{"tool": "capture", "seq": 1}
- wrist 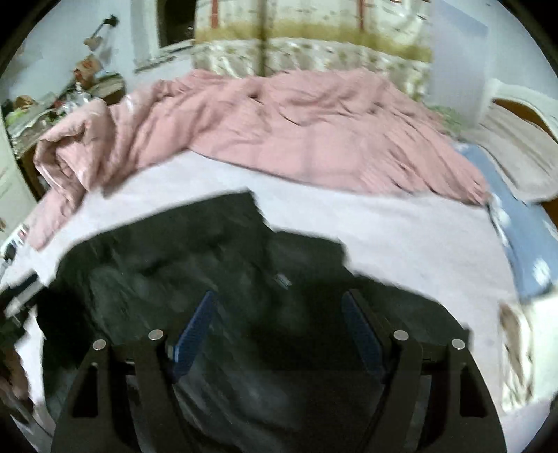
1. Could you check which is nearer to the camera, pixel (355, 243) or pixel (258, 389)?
Of pixel (355, 243) and pixel (258, 389), nearest the camera position is pixel (258, 389).
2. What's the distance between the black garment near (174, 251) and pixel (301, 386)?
The vector from the black garment near (174, 251) to pixel (301, 386) has a length of 24.9 cm.
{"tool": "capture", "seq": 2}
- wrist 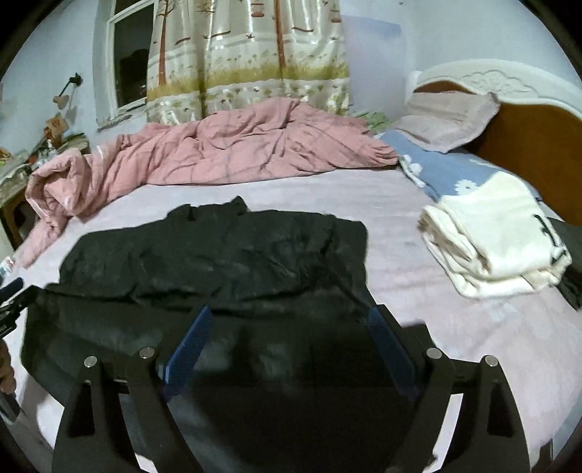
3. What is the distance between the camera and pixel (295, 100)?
The range from the camera to pixel (295, 100) is 77.0 cm.
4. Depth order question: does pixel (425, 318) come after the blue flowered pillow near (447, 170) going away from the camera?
no
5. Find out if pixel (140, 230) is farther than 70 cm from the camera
no
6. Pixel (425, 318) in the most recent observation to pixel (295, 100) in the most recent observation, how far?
Straight-line distance, pixel (425, 318) in the most recent observation to pixel (295, 100) in the most recent observation: 87.8 cm.
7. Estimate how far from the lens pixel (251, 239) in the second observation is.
Relative to the camera, pixel (251, 239) in the second observation sits at a depth of 29.5 cm.
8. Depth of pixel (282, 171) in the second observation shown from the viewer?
The camera is separated from pixel (282, 171) in the second observation shown by 57.5 cm.
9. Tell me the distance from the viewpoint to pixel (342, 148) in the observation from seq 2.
From the lens, pixel (342, 148) in the observation from seq 2 is about 58.7 cm away.
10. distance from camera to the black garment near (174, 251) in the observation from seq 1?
Looking through the camera, the black garment near (174, 251) in the observation from seq 1 is about 29.5 cm away.
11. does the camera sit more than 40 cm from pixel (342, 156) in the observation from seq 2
yes
